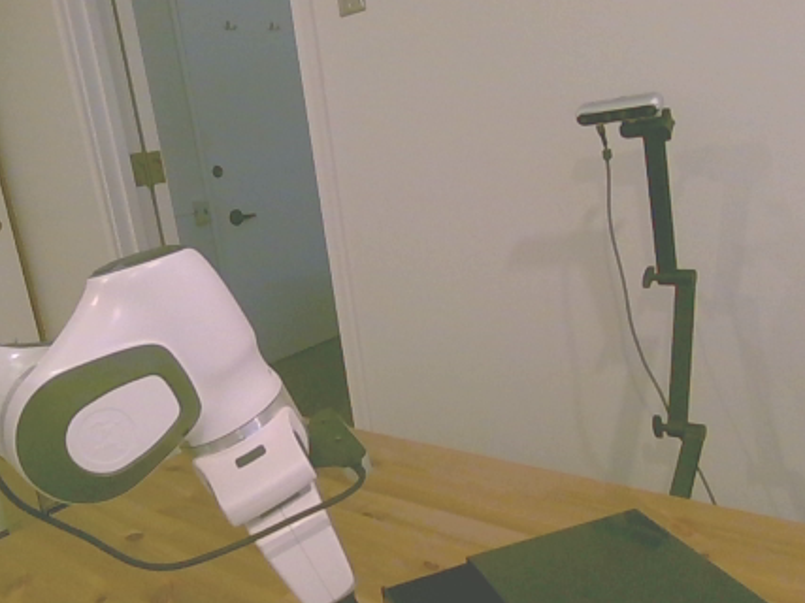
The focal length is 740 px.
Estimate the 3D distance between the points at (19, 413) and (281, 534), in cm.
17.4
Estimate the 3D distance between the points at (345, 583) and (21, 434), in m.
0.222
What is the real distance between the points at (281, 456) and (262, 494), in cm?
2.8
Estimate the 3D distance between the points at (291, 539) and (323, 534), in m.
0.021
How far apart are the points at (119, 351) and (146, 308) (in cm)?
3.3
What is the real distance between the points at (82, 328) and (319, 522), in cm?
19.4
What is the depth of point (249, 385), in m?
0.509
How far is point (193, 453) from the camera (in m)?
0.515
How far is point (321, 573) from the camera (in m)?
0.481
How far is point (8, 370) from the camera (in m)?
0.512
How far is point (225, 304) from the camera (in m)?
0.501
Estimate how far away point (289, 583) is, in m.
0.477
